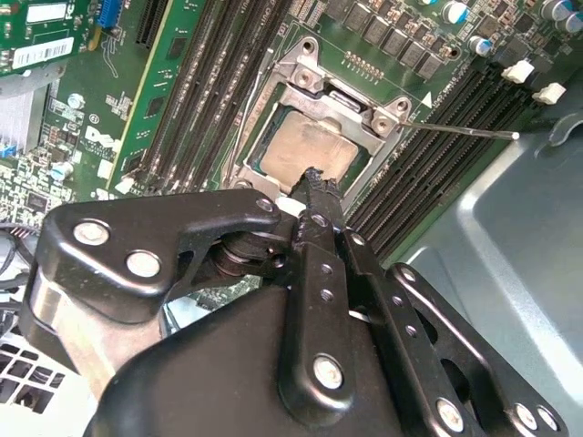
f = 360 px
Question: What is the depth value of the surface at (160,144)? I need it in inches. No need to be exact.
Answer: 8

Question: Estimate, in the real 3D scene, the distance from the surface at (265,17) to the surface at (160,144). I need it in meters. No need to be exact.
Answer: 0.08

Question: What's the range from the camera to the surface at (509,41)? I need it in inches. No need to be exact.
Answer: 6

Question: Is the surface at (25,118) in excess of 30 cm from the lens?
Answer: no

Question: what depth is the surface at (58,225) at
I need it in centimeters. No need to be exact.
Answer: 7

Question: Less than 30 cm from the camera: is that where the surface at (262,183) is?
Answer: yes

